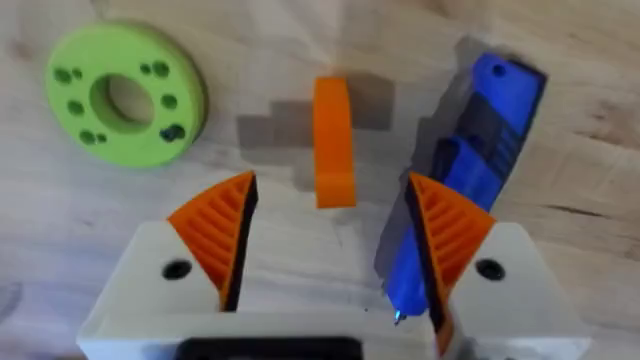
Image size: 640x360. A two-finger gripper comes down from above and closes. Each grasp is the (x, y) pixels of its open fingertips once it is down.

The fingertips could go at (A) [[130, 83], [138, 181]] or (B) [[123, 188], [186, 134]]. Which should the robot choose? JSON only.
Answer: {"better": "A", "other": "finger_hits_object"}

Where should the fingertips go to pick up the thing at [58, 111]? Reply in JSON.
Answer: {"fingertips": [[64, 16], [131, 92]]}

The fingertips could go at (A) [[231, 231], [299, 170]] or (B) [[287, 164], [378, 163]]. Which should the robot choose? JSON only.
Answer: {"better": "B", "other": "finger_hits_object"}

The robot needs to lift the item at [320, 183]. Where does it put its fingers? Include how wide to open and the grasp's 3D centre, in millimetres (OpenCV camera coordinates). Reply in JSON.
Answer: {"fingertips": [[293, 146], [369, 141]], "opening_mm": 42, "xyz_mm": [4, -17, 202]}

